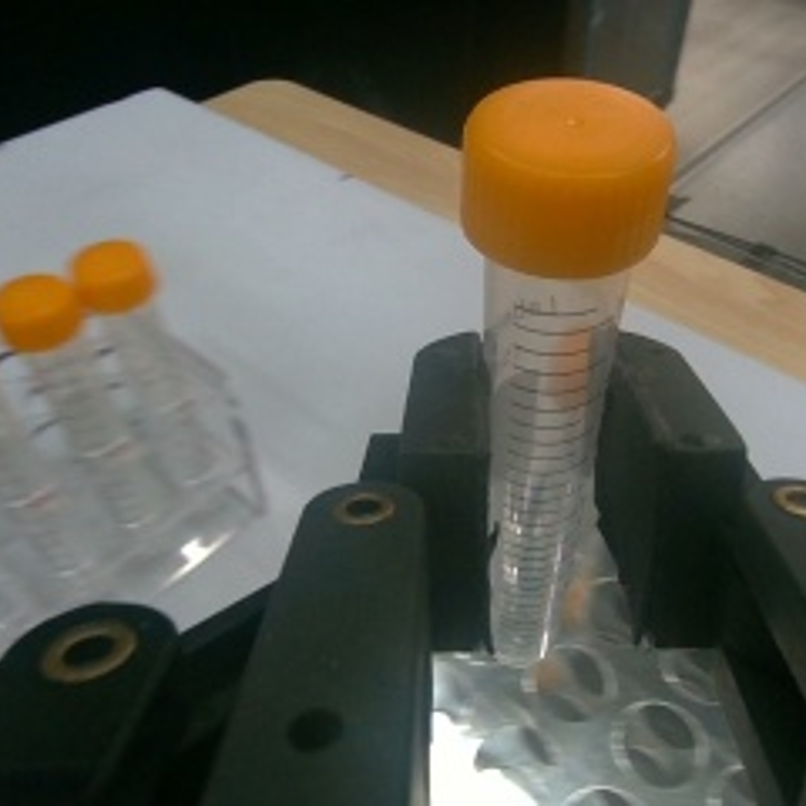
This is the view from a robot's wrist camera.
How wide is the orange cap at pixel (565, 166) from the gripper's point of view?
1.8 cm
